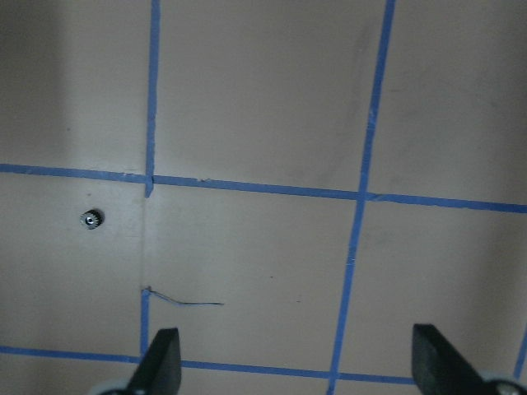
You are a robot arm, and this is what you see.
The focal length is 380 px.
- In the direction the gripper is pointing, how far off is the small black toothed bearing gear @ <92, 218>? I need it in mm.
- 287 mm
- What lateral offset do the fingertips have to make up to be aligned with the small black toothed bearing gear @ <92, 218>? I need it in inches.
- Left 8 in
